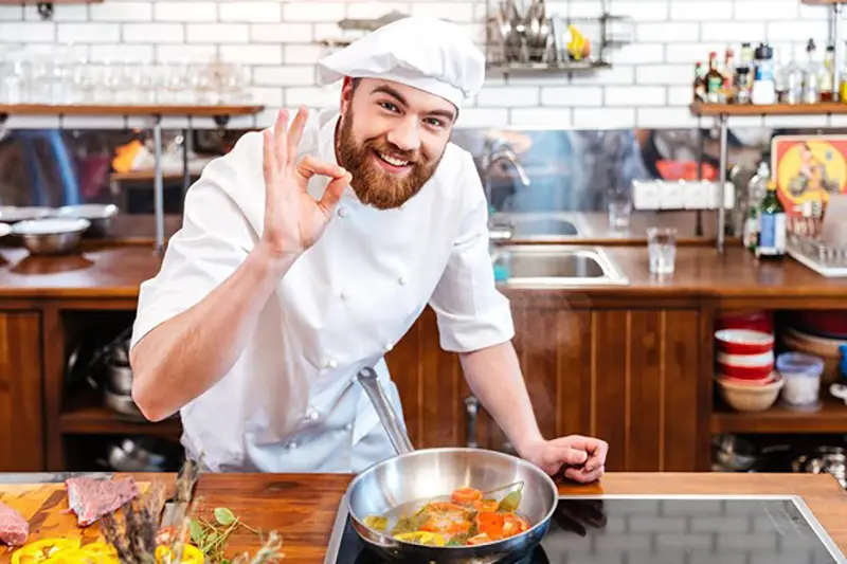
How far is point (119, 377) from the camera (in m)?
4.12
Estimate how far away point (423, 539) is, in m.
1.87
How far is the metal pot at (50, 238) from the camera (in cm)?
455.5
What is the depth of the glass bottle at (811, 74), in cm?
464.1
